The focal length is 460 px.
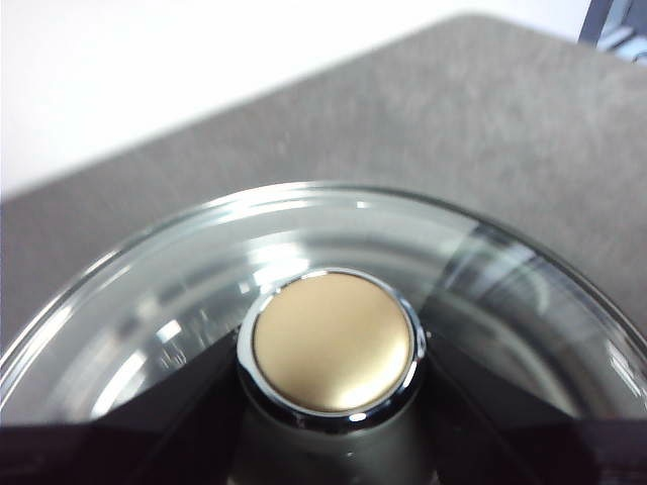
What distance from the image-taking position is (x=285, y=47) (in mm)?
697

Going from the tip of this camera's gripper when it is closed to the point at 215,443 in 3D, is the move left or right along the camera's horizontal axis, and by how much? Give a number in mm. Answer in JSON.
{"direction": "left", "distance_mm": 24}

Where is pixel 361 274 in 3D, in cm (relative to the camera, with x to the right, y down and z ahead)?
(0.8, 0.8, 11.3)

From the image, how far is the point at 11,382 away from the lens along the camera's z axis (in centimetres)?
14.5

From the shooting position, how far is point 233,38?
0.630 meters

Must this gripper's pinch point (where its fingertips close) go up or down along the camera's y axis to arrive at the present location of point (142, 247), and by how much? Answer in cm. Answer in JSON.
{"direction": "up", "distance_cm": 2.5}

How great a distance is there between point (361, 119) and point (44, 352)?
54.5cm

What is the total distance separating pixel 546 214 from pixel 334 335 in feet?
1.468

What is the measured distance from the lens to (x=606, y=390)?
0.469 ft

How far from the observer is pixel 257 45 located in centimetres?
66.2

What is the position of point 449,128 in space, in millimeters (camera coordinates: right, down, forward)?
(158, -153, 614)

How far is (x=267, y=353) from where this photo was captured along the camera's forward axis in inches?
3.93

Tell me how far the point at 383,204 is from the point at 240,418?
0.365ft

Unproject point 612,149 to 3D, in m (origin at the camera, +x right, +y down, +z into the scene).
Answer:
(0.343, -0.115, 0.563)

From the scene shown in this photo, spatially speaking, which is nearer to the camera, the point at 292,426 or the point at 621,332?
the point at 292,426

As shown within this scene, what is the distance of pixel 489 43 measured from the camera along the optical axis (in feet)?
2.627

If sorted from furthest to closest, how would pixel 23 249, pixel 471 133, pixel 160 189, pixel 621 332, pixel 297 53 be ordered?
pixel 297 53 > pixel 471 133 > pixel 160 189 > pixel 23 249 > pixel 621 332

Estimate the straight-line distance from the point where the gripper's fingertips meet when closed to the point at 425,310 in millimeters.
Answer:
57

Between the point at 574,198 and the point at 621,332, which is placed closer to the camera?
the point at 621,332

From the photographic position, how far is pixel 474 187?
0.522 metres

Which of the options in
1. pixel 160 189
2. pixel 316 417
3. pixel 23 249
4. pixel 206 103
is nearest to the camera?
pixel 316 417

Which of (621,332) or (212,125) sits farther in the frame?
(212,125)

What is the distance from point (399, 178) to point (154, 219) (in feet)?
0.923

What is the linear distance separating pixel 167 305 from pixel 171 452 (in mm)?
104

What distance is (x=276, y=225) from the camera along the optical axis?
195 millimetres

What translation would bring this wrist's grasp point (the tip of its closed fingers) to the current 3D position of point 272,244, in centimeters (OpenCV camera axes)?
(-2.4, -2.6, 5.9)

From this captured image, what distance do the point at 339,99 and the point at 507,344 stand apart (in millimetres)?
578
